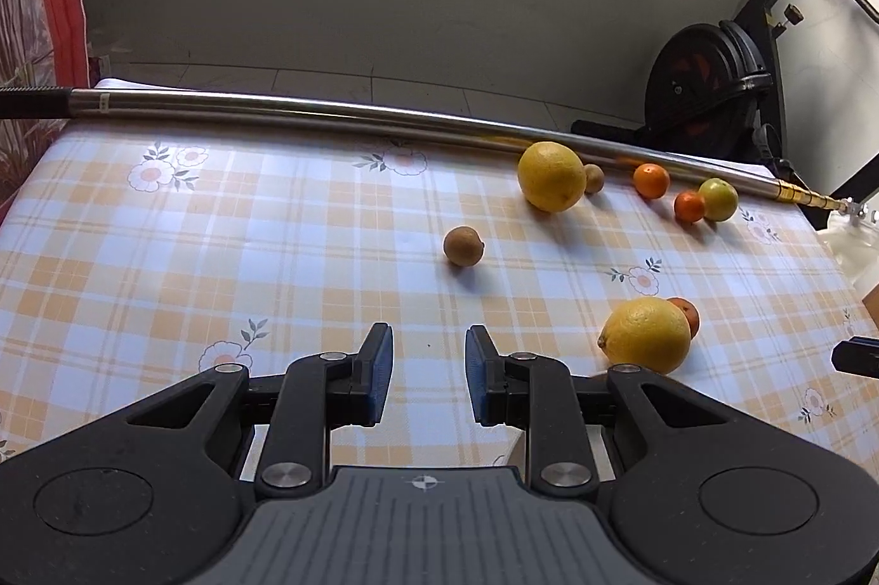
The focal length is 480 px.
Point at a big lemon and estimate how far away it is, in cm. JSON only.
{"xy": [553, 176], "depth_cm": 37.2}
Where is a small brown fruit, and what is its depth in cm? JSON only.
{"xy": [464, 248], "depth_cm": 32.7}
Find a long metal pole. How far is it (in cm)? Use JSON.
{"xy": [94, 104], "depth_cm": 35.0}
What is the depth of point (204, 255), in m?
0.295
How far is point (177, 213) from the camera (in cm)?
31.3
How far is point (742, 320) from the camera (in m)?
0.361
